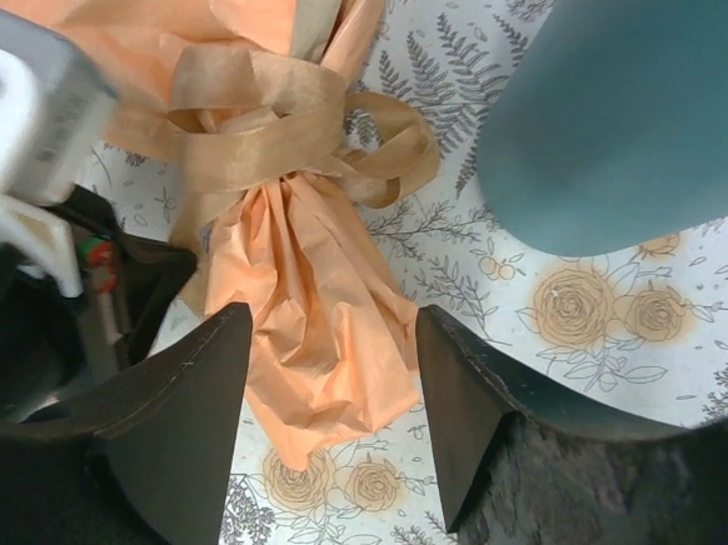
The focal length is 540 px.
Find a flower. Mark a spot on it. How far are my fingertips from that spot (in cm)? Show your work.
Where the fingertips would meet: pixel (332, 317), depth ≈ 14.9 cm
Flower: pixel (574, 295), depth ≈ 28.0 cm
Forward = object depth - fingertip depth = 28.0 - 14.9 = 13.1 cm
Right of the fingertips ≈ 12.5 cm
Down from the fingertips ≈ 0.5 cm
Distance = sqrt(forward^2 + right^2 + down^2) = sqrt(13.1^2 + 12.5^2 + 0.5^2) = 18.1 cm
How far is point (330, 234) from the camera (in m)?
0.25
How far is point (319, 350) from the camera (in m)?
0.25
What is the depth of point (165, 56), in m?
0.25
